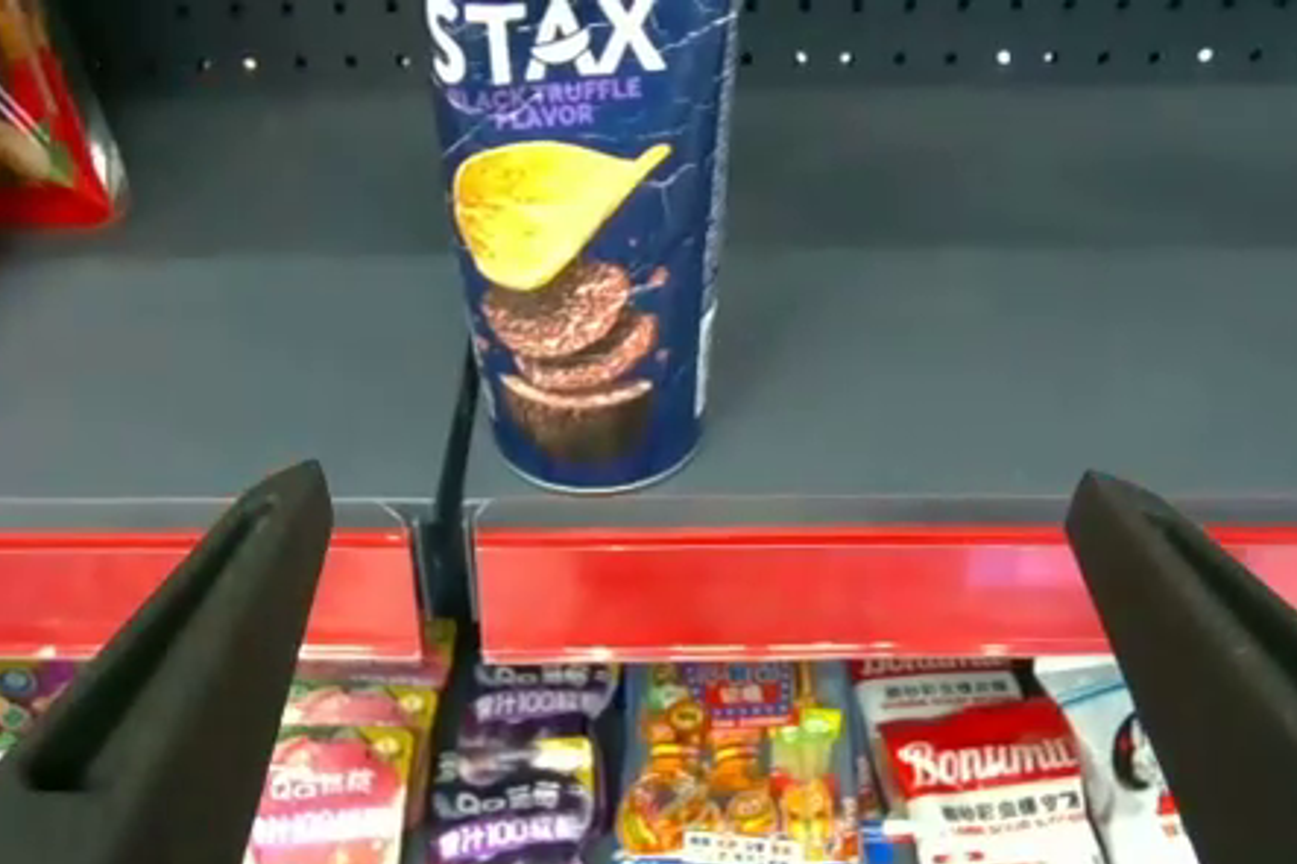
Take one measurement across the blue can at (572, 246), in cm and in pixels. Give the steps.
Real size ~ 6.4 cm
Opposite edges: (458, 246), (715, 246)
Apparent size = 715 - 458 = 257 px
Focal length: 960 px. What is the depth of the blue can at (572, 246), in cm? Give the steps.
Depth = focal length * real size / apparent size = 960 * 6.4 / 257 = 23.9 cm
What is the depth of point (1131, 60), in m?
0.464
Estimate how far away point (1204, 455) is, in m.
0.287
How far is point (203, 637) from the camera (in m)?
0.094
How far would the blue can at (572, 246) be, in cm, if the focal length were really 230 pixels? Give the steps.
Depth = focal length * real size / apparent size = 230 * 6.4 / 257 = 5.7 cm
